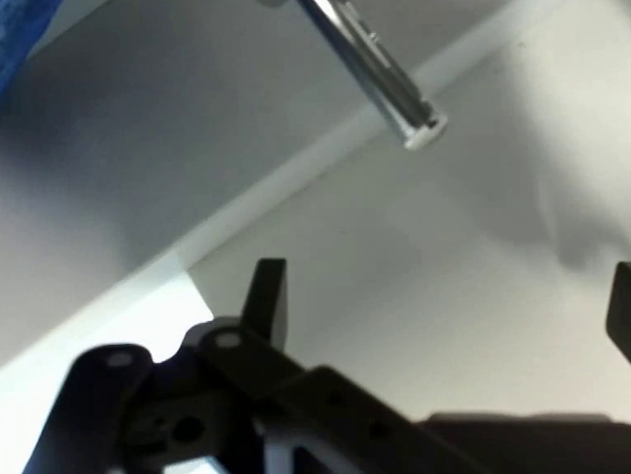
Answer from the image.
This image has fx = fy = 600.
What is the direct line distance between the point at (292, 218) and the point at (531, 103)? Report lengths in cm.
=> 9.2
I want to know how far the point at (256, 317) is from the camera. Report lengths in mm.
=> 127
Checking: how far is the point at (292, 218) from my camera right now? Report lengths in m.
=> 0.214
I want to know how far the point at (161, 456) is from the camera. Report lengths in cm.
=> 11.5
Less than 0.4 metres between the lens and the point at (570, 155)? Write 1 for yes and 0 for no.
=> 1
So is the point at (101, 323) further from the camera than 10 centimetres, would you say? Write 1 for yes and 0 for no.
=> 1
